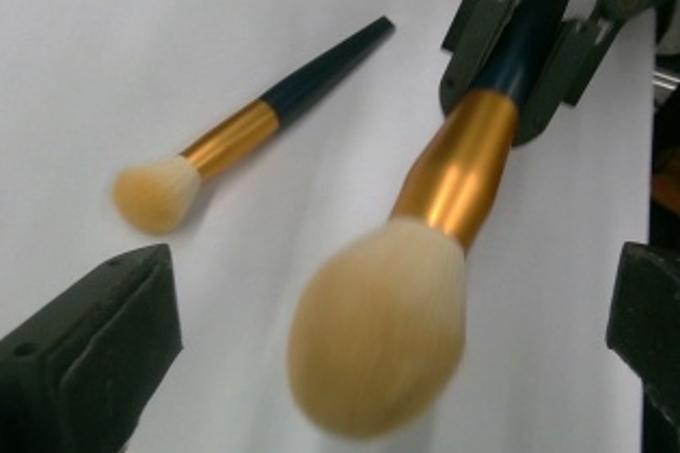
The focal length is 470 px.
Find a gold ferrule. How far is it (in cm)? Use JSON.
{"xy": [447, 193], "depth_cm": 11.8}
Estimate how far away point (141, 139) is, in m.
0.217
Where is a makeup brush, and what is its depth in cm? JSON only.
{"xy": [156, 186], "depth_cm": 18.4}
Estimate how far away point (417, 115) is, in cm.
24.5
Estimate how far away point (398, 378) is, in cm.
9.8
